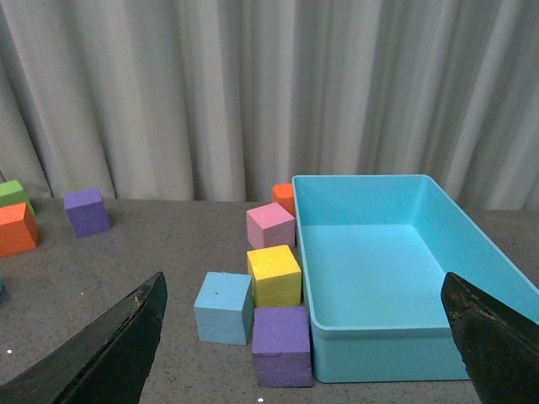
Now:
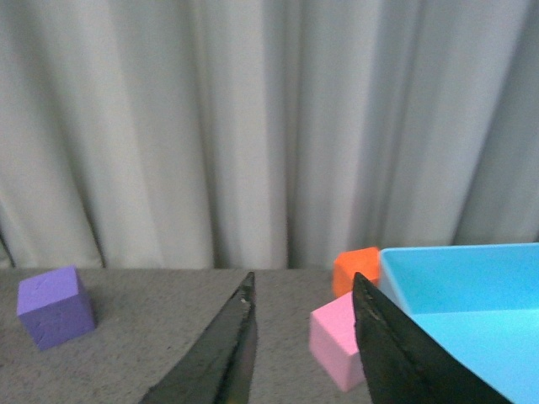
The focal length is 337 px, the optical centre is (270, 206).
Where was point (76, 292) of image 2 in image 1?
[100, 200]
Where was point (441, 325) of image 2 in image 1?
[338, 231]
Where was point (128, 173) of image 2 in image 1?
[135, 128]
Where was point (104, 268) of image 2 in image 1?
[116, 198]
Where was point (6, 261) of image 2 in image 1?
[48, 193]
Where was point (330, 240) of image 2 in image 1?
[276, 182]
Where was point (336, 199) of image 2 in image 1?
[278, 152]
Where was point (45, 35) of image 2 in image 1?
[85, 35]
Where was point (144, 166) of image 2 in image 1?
[145, 122]
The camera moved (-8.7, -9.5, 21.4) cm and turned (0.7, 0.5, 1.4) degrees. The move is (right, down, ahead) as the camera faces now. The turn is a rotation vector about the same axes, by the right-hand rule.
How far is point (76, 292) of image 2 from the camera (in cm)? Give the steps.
Match in image 1: (100, 200)
Lens distortion: small
With the camera's turn undone = (100, 200) rotated by (-0.7, -0.5, -1.4) degrees = (96, 208)
Parallax in y = 208 - 292 = -84 px
Pixels from centre = 208 - 206 = 2 px
Depth = (focal length · move down - pixels from centre · move ahead) / parallax = (337 · (-9.5) - 2 · 21.4) / (-84) = (-3201.5 - 42.8) / (-84) = -3244.3 / (-84) = 38.6 cm
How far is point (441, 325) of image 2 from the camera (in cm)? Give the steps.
Match in image 1: (338, 231)
Lens distortion: small
With the camera's turn undone = (338, 231) rotated by (-0.7, -0.5, -1.4) degrees = (336, 233)
Parallax in x = 336 - 441 = -105 px
Pixels from centre = 336 - 270 = 66 px
Depth = (focal length · move right - pixels from centre · move ahead) / parallax = (337 · (-8.7) - 66 · 21.4) / (-105) = (-2931.9 - 1412.4) / (-105) = -4344.3 / (-105) = 41.4 cm
